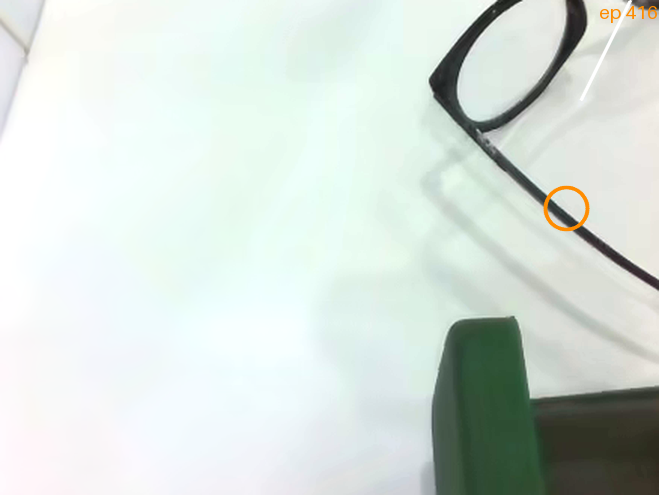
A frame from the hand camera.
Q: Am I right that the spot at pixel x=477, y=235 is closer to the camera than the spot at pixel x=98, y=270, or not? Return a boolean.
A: true
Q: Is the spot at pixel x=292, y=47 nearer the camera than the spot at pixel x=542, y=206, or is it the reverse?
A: the spot at pixel x=542, y=206
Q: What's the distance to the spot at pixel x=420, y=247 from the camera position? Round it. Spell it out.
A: fourteen inches
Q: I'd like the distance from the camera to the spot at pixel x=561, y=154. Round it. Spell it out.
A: fourteen inches
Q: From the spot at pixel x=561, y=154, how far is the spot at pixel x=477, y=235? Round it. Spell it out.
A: two inches
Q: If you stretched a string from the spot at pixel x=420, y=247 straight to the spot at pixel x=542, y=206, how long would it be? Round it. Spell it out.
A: two inches
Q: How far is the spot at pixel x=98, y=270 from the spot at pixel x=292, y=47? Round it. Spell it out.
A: five inches
